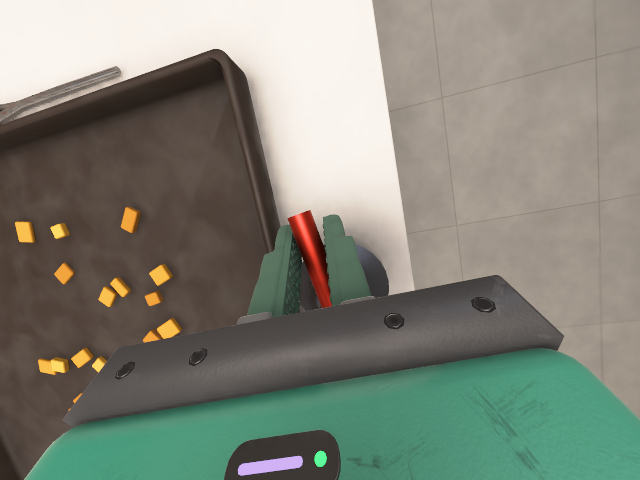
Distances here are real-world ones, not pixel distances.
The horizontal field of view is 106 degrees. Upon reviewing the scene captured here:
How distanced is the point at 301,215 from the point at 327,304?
5.1 centimetres

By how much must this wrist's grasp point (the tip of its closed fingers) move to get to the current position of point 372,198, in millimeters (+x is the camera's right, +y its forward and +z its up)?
(51, 58, 32)

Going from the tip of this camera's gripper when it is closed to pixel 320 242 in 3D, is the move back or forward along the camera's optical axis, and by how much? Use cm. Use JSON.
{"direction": "back", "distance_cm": 2.1}

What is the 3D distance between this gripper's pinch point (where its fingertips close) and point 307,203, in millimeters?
74

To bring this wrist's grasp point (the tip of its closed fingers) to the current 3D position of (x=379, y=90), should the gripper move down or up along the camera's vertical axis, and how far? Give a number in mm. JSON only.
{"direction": "up", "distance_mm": 117}

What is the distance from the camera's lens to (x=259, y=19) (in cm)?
19.8

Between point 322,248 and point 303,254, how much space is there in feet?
0.036

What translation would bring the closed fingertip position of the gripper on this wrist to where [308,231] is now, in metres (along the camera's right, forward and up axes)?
(-0.001, -0.025, 0.000)

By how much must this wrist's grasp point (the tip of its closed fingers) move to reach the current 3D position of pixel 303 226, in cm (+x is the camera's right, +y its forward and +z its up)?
(-0.4, -2.6, 0.3)

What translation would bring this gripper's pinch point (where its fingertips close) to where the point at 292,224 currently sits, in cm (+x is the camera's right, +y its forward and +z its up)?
(-1.0, -2.4, 0.4)

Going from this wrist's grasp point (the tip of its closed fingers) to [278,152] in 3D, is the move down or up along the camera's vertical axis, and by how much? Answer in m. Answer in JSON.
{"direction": "up", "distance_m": 0.074}

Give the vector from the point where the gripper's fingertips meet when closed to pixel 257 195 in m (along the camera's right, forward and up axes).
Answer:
(-0.044, 0.037, 0.031)

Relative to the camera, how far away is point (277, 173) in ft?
0.718

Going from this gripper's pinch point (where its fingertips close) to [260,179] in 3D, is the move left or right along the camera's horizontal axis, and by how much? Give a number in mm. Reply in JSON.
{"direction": "left", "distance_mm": 43}

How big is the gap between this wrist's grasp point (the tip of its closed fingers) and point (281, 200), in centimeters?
8.3

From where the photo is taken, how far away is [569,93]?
2.530 feet

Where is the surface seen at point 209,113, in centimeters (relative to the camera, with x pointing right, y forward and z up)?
(-9.8, 21.3, 11.2)

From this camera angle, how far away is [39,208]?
0.261 metres

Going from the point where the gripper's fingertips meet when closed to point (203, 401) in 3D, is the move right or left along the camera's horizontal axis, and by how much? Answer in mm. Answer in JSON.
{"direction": "left", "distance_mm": 21}
